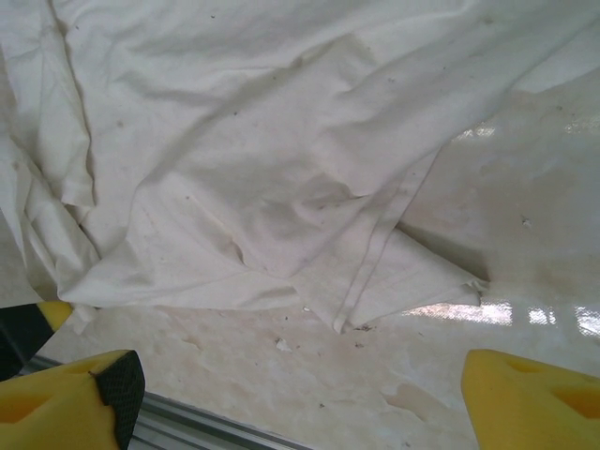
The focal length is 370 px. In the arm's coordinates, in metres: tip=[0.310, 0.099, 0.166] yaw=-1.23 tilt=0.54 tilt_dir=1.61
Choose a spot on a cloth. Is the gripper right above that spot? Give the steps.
Cloth: at (265, 136)
Where the gripper would land: (427, 221)
Error right in the picture ~ -0.102 m
Error up in the picture ~ 0.049 m
Picture right, in the arm's axes = (cos(yaw), sin(yaw)) = (cos(-1.23), sin(-1.23)) = (0.334, -0.942)
Picture up, in the arm's axes = (-sin(yaw), cos(yaw)) = (0.942, 0.334)
Move = error right * picture right + error up * picture up = -0.102 * (0.334, -0.942) + 0.049 * (0.942, 0.334) = (0.012, 0.112) m
New position = tip + move = (0.310, 0.099) + (0.012, 0.112) = (0.322, 0.211) m
Length of the move = sqrt(0.012**2 + 0.112**2) = 0.113 m
Lined up (within 0.02 m)? 0.113 >= 0.02, so no
